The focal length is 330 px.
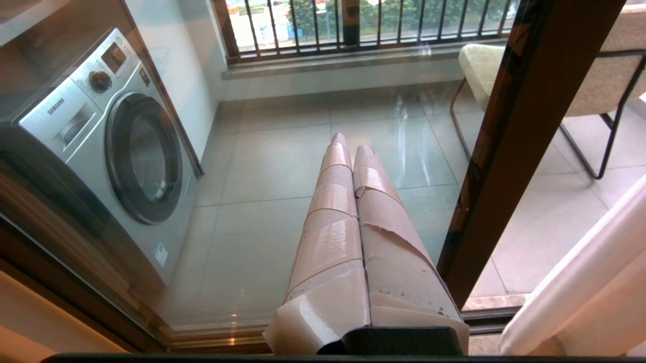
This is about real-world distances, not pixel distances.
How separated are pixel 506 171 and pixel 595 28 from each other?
19.0cm

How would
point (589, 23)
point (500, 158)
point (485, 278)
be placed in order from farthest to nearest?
point (485, 278), point (500, 158), point (589, 23)

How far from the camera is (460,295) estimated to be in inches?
27.88

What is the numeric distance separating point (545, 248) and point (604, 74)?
65.7cm

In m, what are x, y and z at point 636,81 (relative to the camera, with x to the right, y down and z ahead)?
(1.121, -0.372, 1.128)

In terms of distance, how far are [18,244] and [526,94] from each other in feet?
2.249

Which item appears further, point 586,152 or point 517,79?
point 586,152

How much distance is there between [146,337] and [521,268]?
4.103ft

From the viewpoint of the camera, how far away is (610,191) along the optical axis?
1427mm

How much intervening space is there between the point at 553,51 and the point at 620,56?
108.9cm

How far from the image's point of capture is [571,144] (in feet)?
5.410

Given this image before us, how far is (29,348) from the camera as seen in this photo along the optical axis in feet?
1.691

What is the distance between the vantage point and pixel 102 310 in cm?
63.0

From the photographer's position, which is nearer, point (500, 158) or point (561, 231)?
point (500, 158)

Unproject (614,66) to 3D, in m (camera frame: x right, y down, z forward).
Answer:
(0.995, -0.407, 1.075)

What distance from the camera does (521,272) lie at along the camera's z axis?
120.3 centimetres

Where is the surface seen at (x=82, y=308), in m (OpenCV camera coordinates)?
(-0.447, 0.230, 0.617)

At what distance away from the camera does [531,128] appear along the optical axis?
38.6cm

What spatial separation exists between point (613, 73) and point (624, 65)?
3.2cm

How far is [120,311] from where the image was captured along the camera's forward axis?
66.4cm

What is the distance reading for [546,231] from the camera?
131.3 centimetres

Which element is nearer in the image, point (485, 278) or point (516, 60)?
point (516, 60)

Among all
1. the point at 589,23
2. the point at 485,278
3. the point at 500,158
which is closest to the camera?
the point at 589,23
